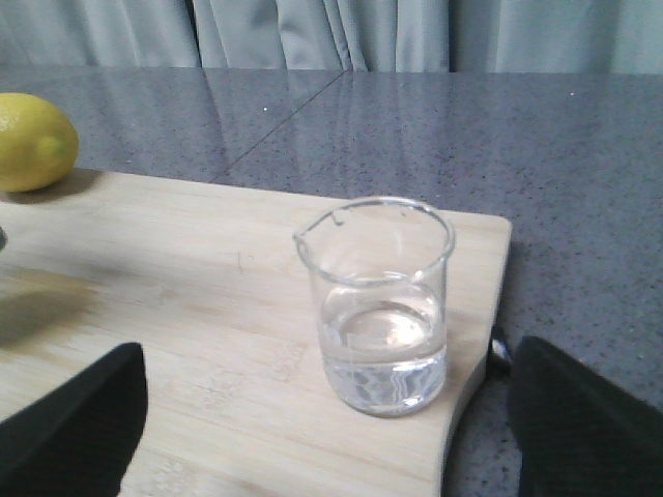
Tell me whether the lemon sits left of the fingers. yes
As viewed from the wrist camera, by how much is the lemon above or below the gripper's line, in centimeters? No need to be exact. Shift 2 centimetres up to line up.
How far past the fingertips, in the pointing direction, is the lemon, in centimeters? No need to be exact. Roughly 22 centimetres.
